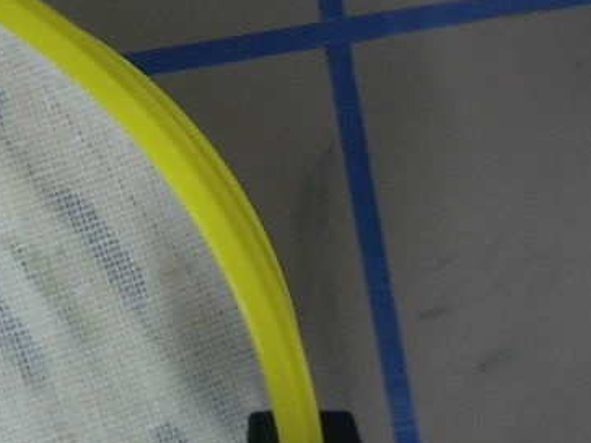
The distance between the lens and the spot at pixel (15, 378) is 7 inches.
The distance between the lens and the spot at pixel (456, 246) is 12 inches.
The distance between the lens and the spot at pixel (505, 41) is 12 inches.
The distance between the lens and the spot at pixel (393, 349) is 12 inches.
